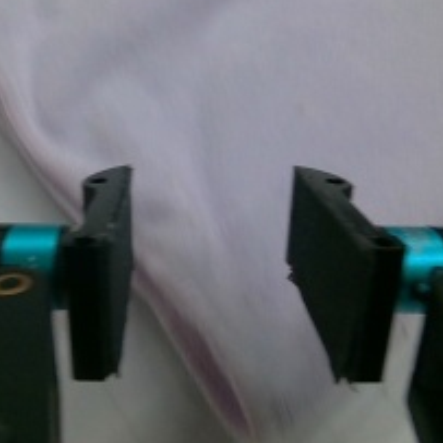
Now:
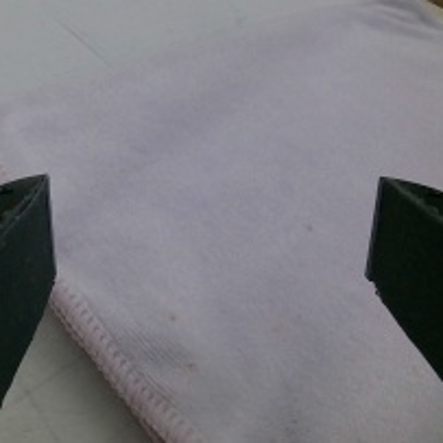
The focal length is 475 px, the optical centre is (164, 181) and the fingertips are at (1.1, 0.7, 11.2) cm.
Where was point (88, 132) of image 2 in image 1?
[77, 25]
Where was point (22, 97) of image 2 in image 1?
out of view
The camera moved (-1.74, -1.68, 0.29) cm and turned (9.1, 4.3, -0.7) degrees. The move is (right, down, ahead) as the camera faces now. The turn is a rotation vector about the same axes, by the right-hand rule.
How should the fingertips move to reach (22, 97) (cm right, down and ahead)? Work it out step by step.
Same point in image 1: out of view, so can't triangulate
Estimated depth ≈ 19.6 cm
Right of the camera = (x − centre x) × depth ÷ focal length = (22 − 164) × 19.6 ÷ 475 = -5.9 cm
Down from the camera = (y − centre y) × depth ÷ focal length = (97 − 181) × 19.6 ÷ 475 = -3.5 cm
Offset = (right, down, depth) − fingertips = (-5.9, -3.5, 19.6) − (1.1, 0.7, 11.2) = (-7.0, -4.2, 8.4) cm
Would closing now pinch that exact spot? no
